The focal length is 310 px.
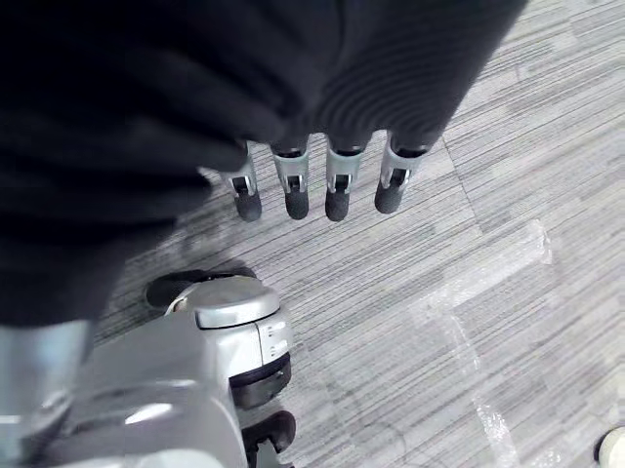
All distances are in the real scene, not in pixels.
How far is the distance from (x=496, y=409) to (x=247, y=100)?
2.724ft

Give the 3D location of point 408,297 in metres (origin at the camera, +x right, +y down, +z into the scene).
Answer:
(0.227, 0.101, 0.632)

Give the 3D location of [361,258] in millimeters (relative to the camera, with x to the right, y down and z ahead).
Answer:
(128, 20, 615)

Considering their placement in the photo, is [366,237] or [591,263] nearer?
[366,237]

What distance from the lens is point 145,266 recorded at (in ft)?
1.753

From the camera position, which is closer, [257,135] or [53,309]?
[257,135]

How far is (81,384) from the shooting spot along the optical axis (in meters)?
0.174

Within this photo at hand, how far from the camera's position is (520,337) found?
674 millimetres

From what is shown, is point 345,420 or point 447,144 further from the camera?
point 447,144

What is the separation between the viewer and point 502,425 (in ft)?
2.184

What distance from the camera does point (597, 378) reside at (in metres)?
0.710

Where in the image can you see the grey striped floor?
[487,293]

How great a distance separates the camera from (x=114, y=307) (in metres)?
0.528

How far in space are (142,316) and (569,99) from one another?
3.360 feet

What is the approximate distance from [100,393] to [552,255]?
0.857 metres

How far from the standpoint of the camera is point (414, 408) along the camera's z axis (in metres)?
0.632

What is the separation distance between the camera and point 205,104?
62 mm

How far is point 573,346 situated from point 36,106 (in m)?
0.965
